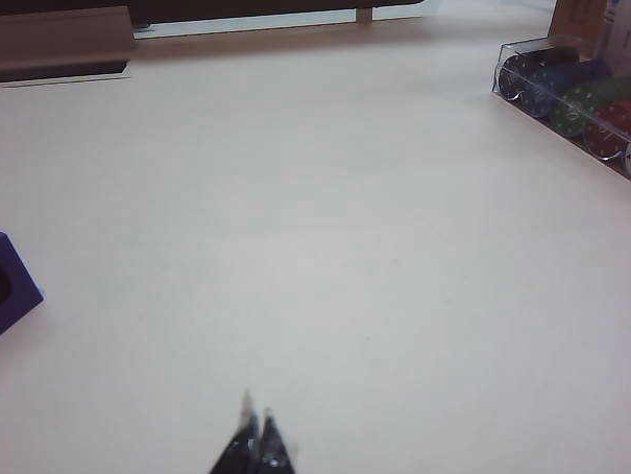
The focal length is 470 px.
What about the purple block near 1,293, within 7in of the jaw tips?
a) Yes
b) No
b
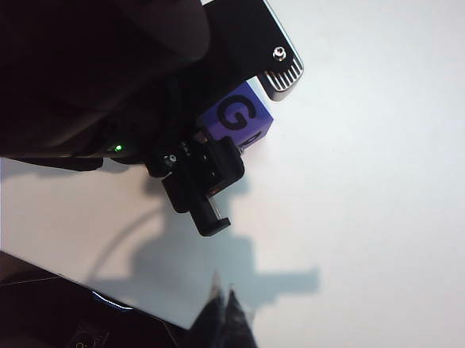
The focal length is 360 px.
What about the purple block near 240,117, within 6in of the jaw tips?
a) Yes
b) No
b
